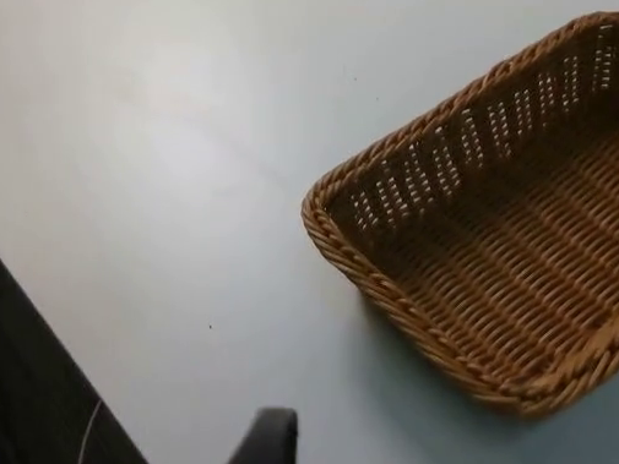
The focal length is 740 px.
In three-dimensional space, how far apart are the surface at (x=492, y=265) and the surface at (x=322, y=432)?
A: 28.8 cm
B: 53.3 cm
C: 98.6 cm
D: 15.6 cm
D
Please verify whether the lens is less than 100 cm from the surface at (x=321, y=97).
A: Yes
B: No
A
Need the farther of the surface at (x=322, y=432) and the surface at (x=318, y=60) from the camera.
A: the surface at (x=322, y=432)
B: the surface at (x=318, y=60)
B
